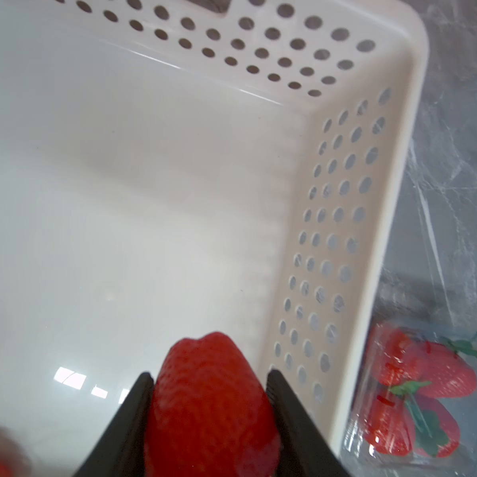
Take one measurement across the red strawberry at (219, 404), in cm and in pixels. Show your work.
Actual span ≈ 3.1 cm
Edge pixels: (150, 404), (270, 404)
Span in the image = 270 - 150 = 120 px
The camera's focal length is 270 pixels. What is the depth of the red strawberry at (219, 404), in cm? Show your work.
Distance = focal length * actual span / span in the image = 270 * 3.1 / 120 = 7.0 cm
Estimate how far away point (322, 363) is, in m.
0.14
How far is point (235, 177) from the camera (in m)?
0.19
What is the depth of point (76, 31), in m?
0.17
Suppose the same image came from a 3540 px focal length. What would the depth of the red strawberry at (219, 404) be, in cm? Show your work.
Distance = focal length * actual span / span in the image = 3540 * 3.1 / 120 = 91.5 cm
